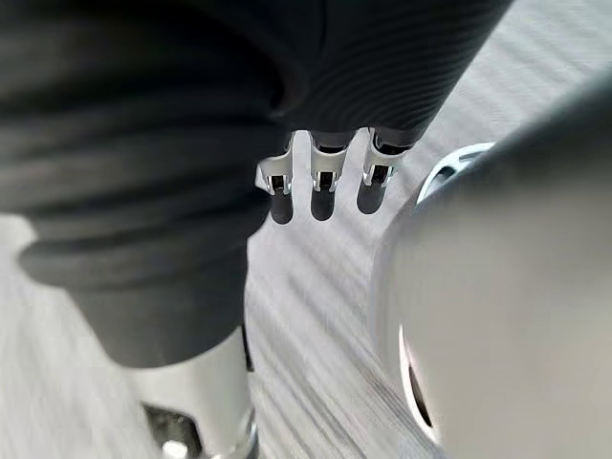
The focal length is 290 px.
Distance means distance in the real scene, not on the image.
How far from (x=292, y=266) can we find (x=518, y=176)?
0.517m

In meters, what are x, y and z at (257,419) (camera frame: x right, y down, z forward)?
(-0.087, 0.376, 0.607)

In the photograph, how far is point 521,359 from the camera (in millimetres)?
110

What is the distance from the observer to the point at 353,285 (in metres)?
0.558

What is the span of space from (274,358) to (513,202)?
1.892 feet

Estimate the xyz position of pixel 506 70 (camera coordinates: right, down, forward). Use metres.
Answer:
(0.358, -0.294, 0.496)

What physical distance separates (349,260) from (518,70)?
437 mm

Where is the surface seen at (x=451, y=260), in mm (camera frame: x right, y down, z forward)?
(69, 9, 130)

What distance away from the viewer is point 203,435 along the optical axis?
7.0cm

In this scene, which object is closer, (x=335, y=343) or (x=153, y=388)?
(x=153, y=388)

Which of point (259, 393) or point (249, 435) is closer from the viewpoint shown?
point (249, 435)

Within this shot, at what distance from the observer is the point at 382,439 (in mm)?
518

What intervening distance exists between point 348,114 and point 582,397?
121mm

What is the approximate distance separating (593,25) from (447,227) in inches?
24.83

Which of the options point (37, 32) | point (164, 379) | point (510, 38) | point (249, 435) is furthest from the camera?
point (510, 38)

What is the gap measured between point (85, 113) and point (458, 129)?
1.966ft

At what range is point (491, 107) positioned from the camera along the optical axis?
0.500 m

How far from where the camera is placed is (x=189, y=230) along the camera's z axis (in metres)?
0.053

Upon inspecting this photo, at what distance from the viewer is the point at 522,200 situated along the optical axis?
104 mm

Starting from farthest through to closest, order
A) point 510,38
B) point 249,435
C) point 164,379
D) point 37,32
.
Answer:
point 510,38 → point 249,435 → point 164,379 → point 37,32

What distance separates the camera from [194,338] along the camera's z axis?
0.061 meters

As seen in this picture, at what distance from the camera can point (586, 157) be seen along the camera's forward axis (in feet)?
0.291

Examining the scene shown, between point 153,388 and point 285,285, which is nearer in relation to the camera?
point 153,388
